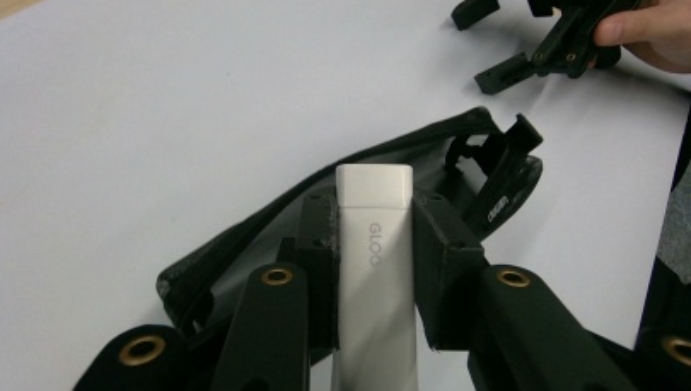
- point column 586, row 81 distance to camera: 0.34 m
- point column 31, row 16 depth from viewpoint: 0.30 m
- point column 326, row 75 depth estimate: 0.30 m
